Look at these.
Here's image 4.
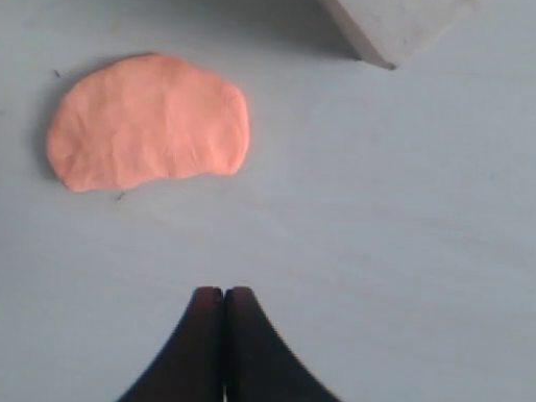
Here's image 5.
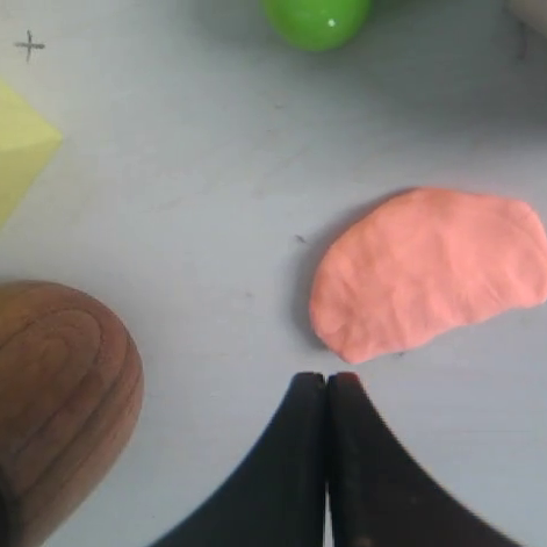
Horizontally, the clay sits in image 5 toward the right.
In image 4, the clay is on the left.
